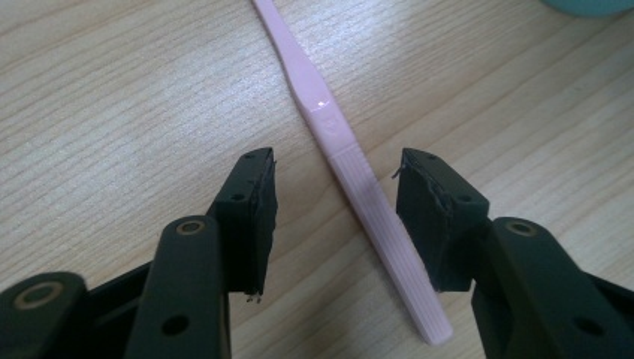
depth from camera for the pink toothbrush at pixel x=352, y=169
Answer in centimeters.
12.1 centimeters
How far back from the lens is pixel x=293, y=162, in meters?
0.119 meters
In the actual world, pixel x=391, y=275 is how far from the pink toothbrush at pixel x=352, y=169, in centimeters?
4.5 centimeters
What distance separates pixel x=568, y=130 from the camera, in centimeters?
13.4 centimeters
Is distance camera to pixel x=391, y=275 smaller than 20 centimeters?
yes
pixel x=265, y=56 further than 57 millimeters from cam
yes
